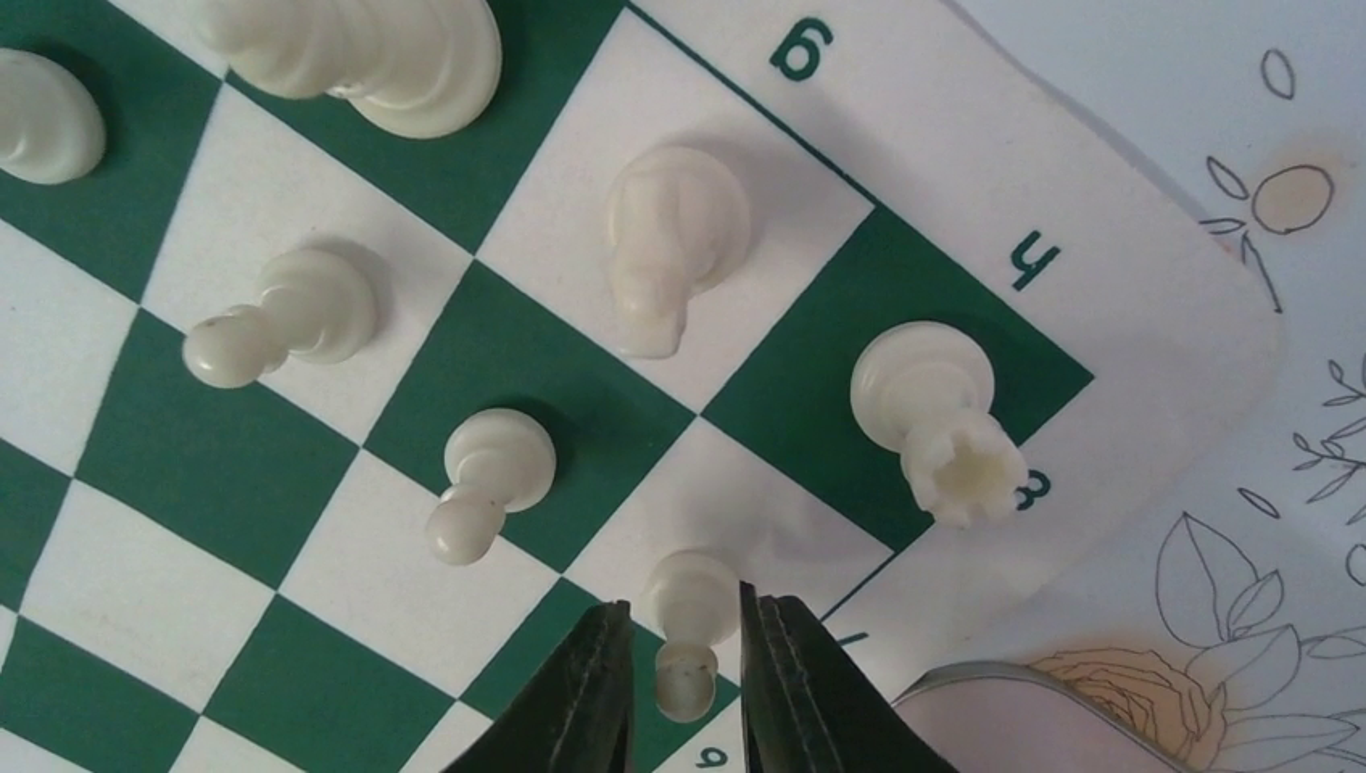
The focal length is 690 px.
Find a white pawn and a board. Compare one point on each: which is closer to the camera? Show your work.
White pawn: at (310, 321), depth ≈ 8.7 cm
Board: at (244, 628), depth ≈ 12.4 cm
Comparison: 8.7 < 12.4
Closer to the camera: white pawn
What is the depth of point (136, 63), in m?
0.086
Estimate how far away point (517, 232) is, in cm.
9.0
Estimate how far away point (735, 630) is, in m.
0.107
